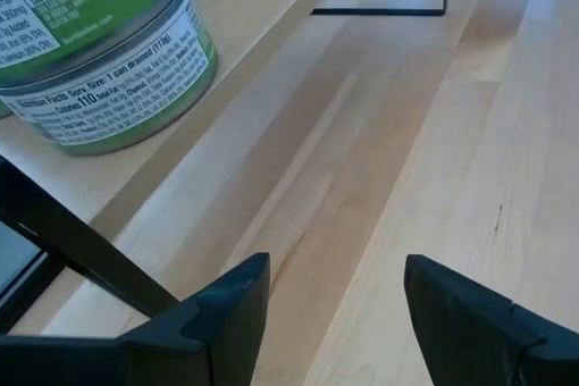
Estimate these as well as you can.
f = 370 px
In the tool frame, what's the up-or-down component of the offset to the can at <153, 60> from the tool axis in cm? No need to be exact. Positive means up.
6
distance from camera to the can at <153, 60> in cm? No need to be exact.
15
